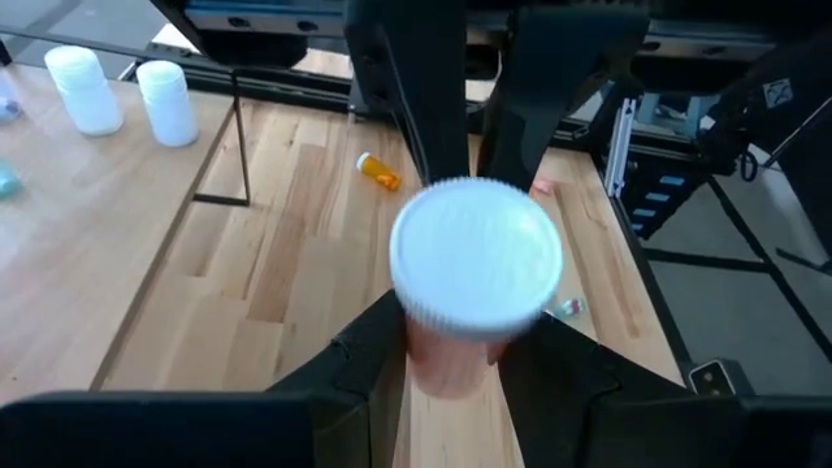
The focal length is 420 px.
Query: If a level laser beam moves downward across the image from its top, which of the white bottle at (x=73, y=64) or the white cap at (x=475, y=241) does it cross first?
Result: The white bottle.
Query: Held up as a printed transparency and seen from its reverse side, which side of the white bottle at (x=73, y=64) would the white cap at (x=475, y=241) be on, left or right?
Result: Left.
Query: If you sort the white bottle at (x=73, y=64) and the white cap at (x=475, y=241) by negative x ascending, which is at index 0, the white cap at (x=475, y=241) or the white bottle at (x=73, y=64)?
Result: The white cap.
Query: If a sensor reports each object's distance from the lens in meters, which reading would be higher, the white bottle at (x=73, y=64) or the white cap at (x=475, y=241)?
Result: The white bottle.
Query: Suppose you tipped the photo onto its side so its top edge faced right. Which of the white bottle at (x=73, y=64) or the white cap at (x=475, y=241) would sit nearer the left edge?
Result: The white cap.
